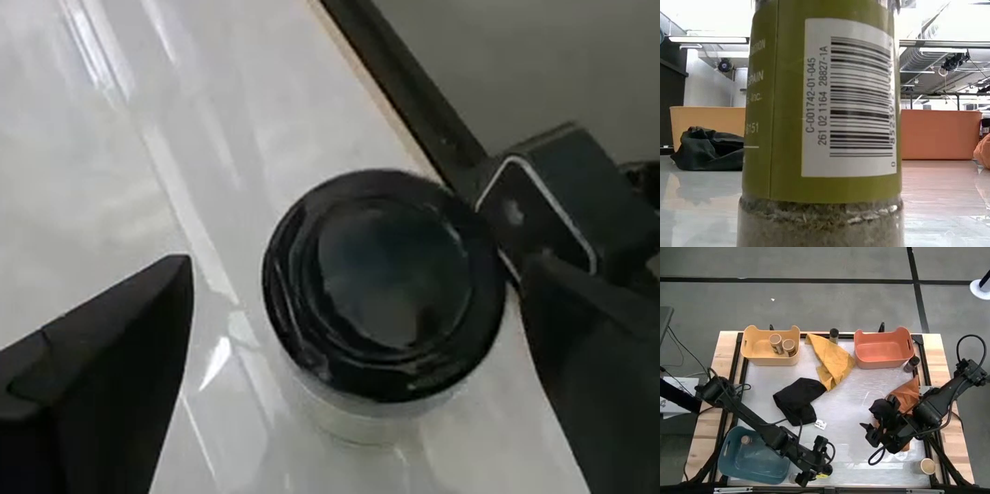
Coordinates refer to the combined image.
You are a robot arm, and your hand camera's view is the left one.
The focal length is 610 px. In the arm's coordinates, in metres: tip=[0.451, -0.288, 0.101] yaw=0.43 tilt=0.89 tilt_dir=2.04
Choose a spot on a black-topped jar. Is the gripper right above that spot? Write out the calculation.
Black-topped jar: at (383, 288)
Where the gripper would land: (363, 291)
Error right in the image ≈ 0.004 m
Error up in the image ≈ 0.001 m
Image right, in the arm's axes = (cos(yaw), sin(yaw)) = (cos(0.43), sin(0.43)) = (0.909, 0.417)
Image up, in the arm's axes = (-sin(yaw), cos(yaw)) = (-0.417, 0.909)
Move = error right · image right + error up · image up = 0.004 · (0.909, 0.417) + 0.001 · (-0.417, 0.909) = (0.003, 0.003) m
New position = tip + move = (0.451, -0.288) + (0.003, 0.003) = (0.454, -0.285) m
Length of the move = √(0.003² + 0.003²) = 0.004 m
Lined up (within 0.02 m)? 0.004 < 0.02, so yes
